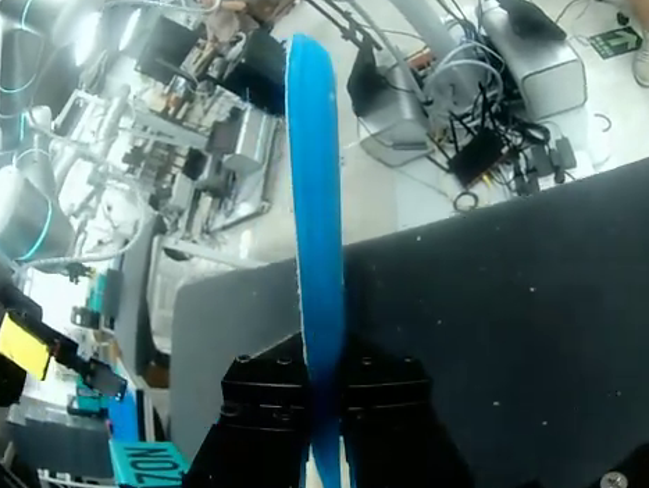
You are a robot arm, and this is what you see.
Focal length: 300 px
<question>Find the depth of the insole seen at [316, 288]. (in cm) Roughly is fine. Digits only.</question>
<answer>8</answer>
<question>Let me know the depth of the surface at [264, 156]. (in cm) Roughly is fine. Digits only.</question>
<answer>187</answer>
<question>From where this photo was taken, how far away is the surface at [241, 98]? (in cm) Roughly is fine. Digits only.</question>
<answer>190</answer>
